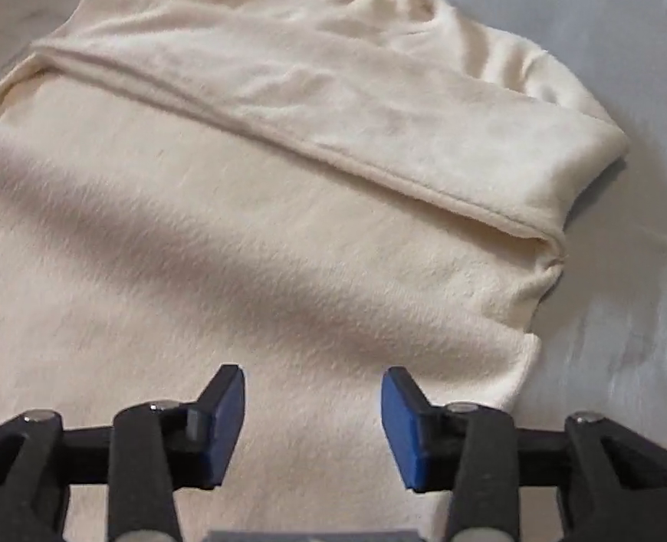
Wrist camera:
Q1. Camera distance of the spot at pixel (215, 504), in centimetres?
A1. about 22.8 centimetres

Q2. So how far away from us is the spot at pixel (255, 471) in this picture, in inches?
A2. about 9.3 inches

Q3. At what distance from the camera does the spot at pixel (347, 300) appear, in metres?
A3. about 0.265 metres

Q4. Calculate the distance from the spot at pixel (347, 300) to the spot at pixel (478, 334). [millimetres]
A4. about 62 millimetres

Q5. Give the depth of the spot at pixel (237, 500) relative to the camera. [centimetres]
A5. about 23.0 centimetres

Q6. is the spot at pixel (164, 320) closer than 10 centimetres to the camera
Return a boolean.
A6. false

